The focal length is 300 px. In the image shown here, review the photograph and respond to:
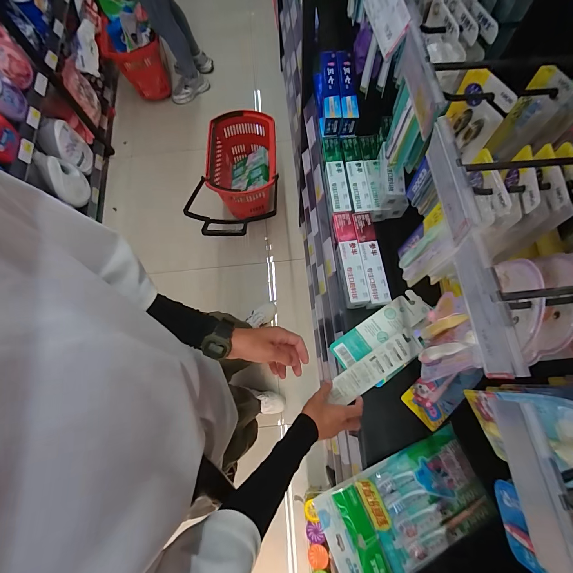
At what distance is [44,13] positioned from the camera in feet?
4.42

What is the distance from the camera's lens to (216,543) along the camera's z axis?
340 mm

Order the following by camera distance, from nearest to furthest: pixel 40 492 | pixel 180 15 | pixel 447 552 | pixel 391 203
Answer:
pixel 40 492
pixel 447 552
pixel 391 203
pixel 180 15

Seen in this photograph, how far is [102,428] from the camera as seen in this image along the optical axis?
236 millimetres

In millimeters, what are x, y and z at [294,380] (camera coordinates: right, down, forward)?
(35, 426, 1342)

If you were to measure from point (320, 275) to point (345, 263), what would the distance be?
11.43 inches

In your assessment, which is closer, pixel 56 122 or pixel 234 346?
pixel 234 346

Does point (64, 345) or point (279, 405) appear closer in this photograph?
point (64, 345)

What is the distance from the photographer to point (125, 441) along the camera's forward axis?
25.6cm

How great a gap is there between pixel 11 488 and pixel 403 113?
57.6cm

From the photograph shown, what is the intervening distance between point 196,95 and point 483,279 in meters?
2.22

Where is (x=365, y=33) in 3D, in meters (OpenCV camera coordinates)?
(0.223, -0.712, 0.837)

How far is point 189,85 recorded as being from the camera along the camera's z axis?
6.005ft

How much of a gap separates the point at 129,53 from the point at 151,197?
29.22 inches

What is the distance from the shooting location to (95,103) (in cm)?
162.2

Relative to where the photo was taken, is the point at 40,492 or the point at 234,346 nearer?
the point at 40,492

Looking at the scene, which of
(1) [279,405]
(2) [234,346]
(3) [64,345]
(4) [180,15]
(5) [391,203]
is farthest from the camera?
(4) [180,15]

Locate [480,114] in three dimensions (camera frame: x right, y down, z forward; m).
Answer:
(0.217, -0.193, 0.333)

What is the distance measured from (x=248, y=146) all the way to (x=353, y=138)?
973mm

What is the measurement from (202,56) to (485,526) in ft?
8.03

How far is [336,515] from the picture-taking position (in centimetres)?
54.1

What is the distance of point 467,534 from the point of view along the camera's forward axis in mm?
540

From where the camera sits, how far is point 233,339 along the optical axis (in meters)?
0.45
